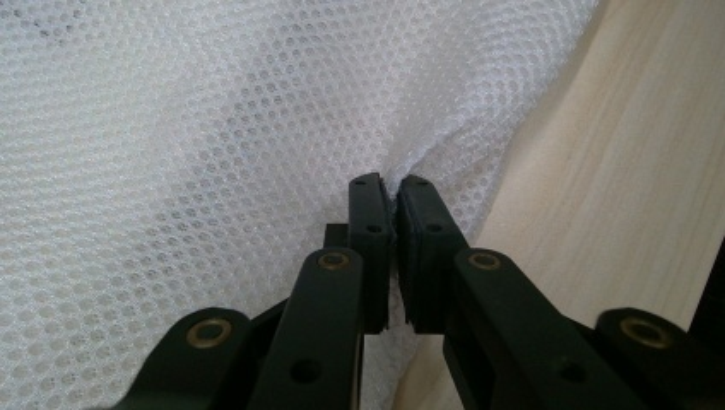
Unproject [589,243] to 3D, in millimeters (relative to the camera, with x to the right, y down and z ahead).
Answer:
(71, 12, 115)

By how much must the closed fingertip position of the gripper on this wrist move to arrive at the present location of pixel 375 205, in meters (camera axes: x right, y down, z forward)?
(-0.007, -0.002, -0.022)

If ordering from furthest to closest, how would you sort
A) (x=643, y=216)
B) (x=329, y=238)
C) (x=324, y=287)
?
(x=643, y=216) > (x=329, y=238) > (x=324, y=287)

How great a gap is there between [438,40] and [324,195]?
2.19 inches

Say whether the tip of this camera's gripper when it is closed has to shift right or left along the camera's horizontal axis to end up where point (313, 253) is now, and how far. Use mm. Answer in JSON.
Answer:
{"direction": "left", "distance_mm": 20}

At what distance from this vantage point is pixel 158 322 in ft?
0.32

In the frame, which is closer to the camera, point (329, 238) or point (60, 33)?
point (329, 238)

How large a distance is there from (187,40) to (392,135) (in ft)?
0.25

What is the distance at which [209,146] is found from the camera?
103mm

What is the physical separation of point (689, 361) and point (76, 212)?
0.446ft

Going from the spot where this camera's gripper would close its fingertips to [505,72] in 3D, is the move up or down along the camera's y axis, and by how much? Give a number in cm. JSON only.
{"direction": "up", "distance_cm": 3.7}

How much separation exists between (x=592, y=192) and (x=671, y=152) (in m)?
0.03

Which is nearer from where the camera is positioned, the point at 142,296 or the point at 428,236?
the point at 428,236

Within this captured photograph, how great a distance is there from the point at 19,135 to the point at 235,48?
0.211ft

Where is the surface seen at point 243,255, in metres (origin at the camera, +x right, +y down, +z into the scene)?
(-0.032, 0.013, 0.099)

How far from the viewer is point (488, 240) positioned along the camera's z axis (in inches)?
4.48

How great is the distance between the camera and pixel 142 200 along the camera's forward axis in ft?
0.33

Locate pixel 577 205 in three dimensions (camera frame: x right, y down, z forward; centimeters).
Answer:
(6.8, 0.0, 11.7)

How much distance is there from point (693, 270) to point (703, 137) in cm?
4.4

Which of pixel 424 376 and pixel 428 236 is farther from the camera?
pixel 424 376

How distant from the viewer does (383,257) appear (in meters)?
0.08

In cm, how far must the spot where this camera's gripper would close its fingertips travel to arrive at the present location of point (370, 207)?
2.4

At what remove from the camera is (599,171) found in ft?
0.39

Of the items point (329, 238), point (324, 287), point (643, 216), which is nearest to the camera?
point (324, 287)

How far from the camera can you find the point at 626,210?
117mm

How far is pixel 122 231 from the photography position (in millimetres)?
101

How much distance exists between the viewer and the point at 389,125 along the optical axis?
0.10 metres
